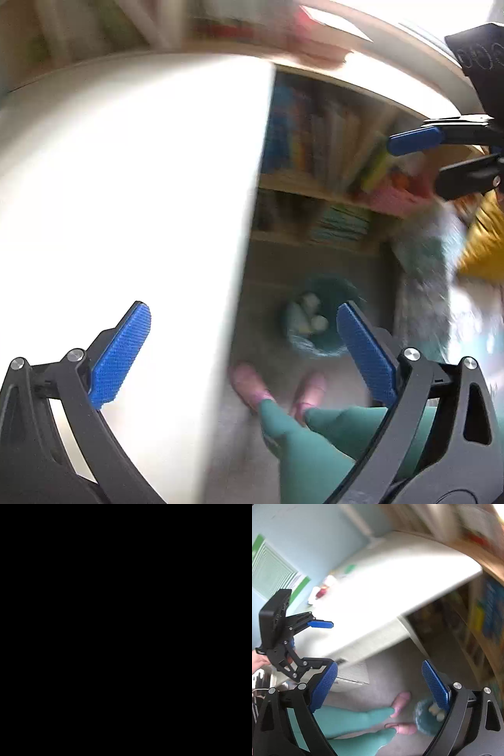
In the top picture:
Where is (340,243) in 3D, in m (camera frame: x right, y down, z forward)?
(0.372, -0.035, 0.954)

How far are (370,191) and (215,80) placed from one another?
520mm

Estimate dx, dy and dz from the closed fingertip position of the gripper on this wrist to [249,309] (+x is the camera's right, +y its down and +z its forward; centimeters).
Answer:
(-0.6, 19.1, 76.3)

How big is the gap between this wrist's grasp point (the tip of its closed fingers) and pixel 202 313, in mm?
36

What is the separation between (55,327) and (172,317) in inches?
4.01

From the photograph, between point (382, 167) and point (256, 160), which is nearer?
point (256, 160)

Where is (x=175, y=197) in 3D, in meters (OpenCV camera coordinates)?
(-0.060, -0.043, 0.178)

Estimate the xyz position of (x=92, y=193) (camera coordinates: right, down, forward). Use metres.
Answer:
(-0.142, -0.051, 0.172)

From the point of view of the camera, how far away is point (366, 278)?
98.7cm

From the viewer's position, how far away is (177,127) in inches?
8.06

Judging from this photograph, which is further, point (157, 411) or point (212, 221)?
point (212, 221)

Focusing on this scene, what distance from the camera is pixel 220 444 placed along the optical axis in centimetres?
68.1

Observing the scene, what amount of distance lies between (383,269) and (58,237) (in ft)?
3.820

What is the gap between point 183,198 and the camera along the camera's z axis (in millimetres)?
178

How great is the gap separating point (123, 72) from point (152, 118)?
0.534 feet

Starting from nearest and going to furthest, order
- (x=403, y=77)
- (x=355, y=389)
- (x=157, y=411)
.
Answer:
(x=157, y=411), (x=403, y=77), (x=355, y=389)

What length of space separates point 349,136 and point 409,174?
29.8cm

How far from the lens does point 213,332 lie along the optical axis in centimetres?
14.8

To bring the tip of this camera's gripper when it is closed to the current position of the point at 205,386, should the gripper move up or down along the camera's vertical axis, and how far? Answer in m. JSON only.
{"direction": "down", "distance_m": 0.057}

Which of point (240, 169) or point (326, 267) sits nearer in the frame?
point (240, 169)

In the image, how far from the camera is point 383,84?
321 millimetres

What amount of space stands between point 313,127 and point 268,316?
2.222 feet

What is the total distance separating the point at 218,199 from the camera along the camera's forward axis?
0.592 ft

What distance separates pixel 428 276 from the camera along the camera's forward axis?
62.6 centimetres

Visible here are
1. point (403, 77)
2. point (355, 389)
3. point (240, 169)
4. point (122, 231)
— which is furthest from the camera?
point (355, 389)

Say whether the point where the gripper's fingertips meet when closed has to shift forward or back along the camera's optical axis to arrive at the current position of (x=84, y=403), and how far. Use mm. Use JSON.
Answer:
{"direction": "back", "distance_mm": 88}

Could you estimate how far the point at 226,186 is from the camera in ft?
0.608
